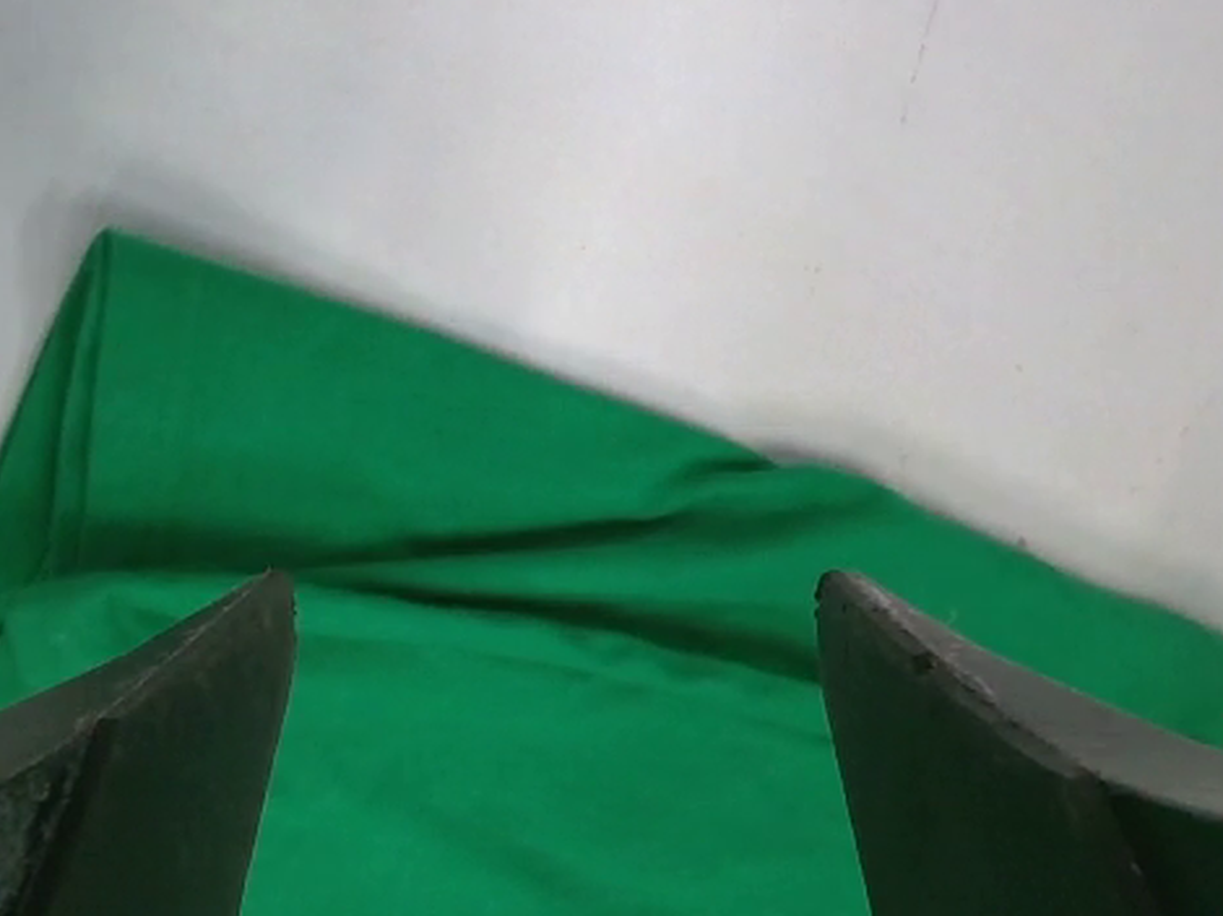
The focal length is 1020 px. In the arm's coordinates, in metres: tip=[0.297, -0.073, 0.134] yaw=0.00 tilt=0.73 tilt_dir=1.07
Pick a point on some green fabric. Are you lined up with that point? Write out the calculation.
Green fabric: pixel (558, 813)
Spot straight below the gripper: (367, 434)
Offset right in the image ≈ 0.053 m
Offset up in the image ≈ -0.126 m
Image right, in the arm's axes = (cos(yaw), sin(yaw)) = (cos(0.00), sin(0.00)) = (1.000, 0.000)
Image up, in the arm's axes = (-sin(yaw), cos(yaw)) = (0.000, 1.000)
Move = offset right * image right + offset up * image up = 0.053 * (1.000, 0.000) + (-0.126) * (0.000, 1.000) = (0.053, -0.126) m
Goal = tip + move = (0.297, -0.073) + (0.053, -0.126) = (0.350, -0.199) m
Distance to move = sqrt(0.053^2 + (-0.126)^2) = 0.137 m
Lined up (within 0.02 m)? 0.137 >= 0.02, so no
